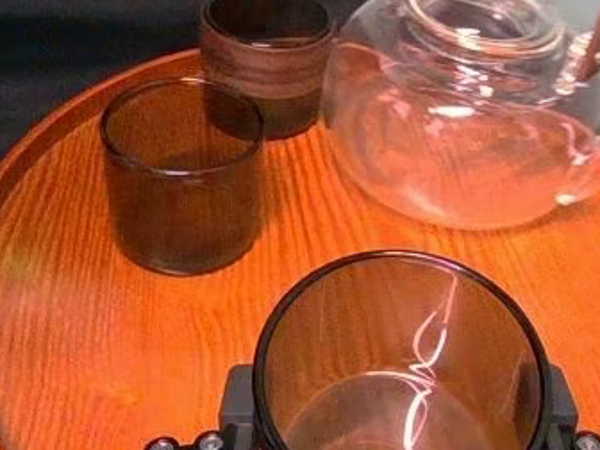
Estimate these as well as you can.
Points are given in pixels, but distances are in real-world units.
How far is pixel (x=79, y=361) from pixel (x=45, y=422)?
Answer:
2.6cm
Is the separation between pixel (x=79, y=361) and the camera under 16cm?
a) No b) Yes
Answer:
a)
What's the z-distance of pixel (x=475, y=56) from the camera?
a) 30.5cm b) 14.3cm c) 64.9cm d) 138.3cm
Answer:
a)
